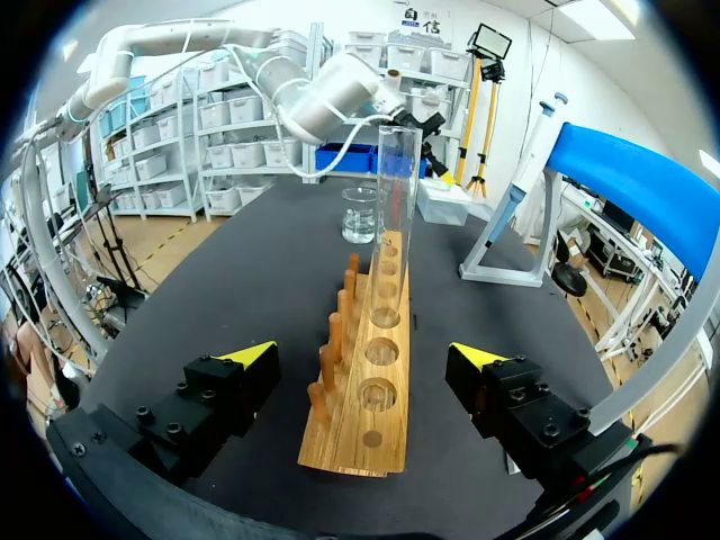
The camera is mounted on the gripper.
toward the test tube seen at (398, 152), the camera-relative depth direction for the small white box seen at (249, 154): closer
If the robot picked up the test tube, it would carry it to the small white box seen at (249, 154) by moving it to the left in the frame.
